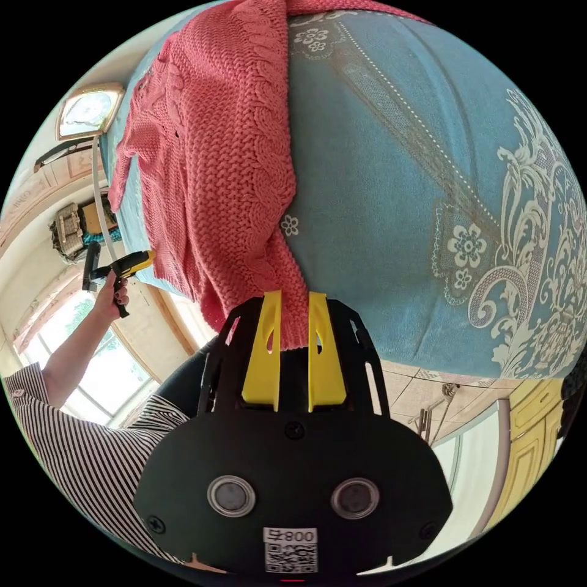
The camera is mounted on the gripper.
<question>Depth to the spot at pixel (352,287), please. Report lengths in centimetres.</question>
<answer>15.0 centimeters</answer>
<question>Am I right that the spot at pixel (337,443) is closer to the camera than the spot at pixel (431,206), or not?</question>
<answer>yes</answer>
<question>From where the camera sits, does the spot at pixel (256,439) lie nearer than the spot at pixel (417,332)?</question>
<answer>yes</answer>
